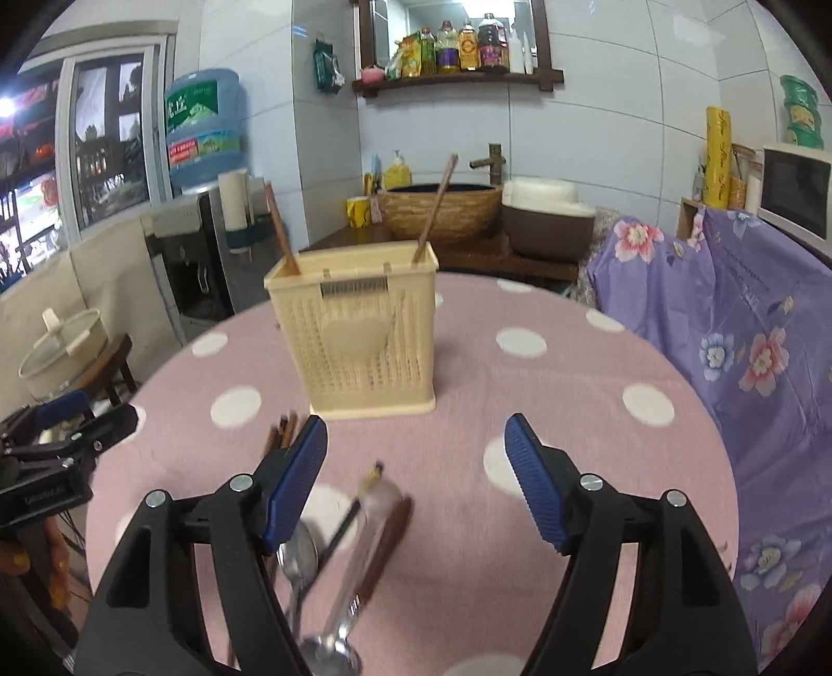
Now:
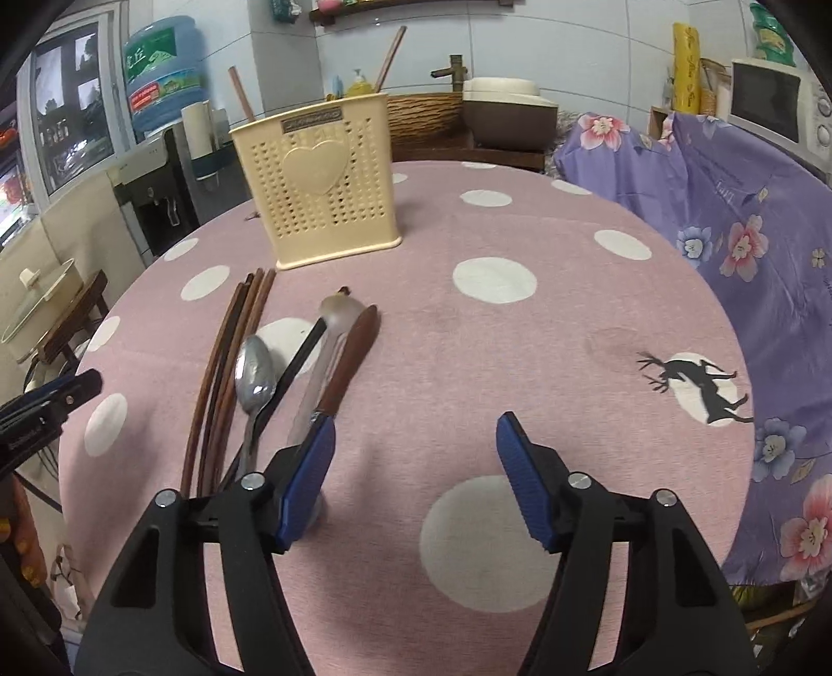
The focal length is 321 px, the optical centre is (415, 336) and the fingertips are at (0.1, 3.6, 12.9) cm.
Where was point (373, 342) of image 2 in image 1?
[406, 532]
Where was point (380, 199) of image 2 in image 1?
[419, 367]
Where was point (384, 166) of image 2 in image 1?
[425, 336]
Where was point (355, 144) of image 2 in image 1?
[396, 313]
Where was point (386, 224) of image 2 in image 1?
[422, 389]
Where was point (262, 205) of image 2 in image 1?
[297, 359]
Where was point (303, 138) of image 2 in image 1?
[343, 305]
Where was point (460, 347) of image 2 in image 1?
[484, 545]
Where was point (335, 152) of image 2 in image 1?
[375, 328]
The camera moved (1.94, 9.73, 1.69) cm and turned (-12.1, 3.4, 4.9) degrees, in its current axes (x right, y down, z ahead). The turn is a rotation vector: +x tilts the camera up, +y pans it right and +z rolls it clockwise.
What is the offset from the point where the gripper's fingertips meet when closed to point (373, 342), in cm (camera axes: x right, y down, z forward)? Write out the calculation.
Same point in image 1: (406, 532)
Lens distortion: too large to triangulate
Depth by eye ≈ 21.9 cm
Right of the camera = (x - centre x) × depth / focal length = (373 - 415) × 21.9 / 321 = -2.9 cm
Down from the camera = (y - centre y) × depth / focal length = (342 - 336) × 21.9 / 321 = 0.4 cm
From the fingertips = (right, down, depth) - fingertips = (-2.9, 0.4, 21.9) - (0.1, 3.6, 12.9) = (-3.0, -3.2, 9.0) cm
Between the fingers? no
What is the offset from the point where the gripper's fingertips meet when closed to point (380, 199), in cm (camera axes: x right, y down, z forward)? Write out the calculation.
Same point in image 1: (419, 367)
Lens distortion: too large to triangulate
Depth by eye ≈ 28.3 cm
Right of the camera ≈ -3.3 cm
Down from the camera ≈ -12.9 cm
From the fingertips = (right, down, depth) - fingertips = (-3.3, -12.9, 28.3) - (0.1, 3.6, 12.9) = (-3.4, -16.5, 15.4) cm
Between the fingers? no
